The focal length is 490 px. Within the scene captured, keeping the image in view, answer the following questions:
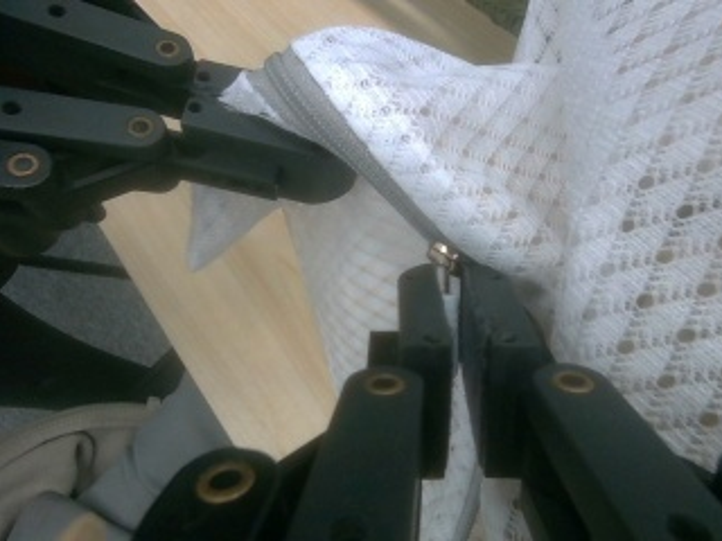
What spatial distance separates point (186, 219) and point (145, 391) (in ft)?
0.679

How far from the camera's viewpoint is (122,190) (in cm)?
11.3

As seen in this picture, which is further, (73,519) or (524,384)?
(73,519)

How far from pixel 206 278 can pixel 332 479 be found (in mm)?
211

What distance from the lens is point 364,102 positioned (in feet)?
0.345

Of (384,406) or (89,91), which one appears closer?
(384,406)

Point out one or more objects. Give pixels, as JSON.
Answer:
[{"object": "mesh", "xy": [716, 170]}]

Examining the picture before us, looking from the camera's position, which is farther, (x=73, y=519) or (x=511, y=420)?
(x=73, y=519)

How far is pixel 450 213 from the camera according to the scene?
93 mm

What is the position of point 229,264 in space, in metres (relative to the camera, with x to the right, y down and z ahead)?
(-0.064, -0.003, 0.247)

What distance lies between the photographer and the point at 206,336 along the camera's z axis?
0.790 feet

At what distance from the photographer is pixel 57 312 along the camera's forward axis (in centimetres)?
111.6

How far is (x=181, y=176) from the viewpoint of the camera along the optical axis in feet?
0.377

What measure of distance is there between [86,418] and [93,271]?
14.5cm

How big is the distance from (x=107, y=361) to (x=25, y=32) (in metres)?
0.364

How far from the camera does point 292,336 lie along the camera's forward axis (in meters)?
0.225

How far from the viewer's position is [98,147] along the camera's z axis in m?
0.103

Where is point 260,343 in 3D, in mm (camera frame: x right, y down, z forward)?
(-45, 34, 230)
